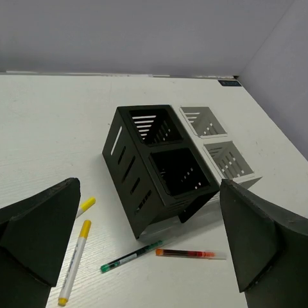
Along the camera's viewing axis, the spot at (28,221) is 9.2 cm out.
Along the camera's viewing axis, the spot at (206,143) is 44.7 cm out.
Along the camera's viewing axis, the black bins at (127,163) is 41.7 cm out.
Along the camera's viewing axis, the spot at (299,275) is 6.5 cm out.
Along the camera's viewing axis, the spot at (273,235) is 7.9 cm out.
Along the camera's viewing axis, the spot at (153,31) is 67.1 cm out.
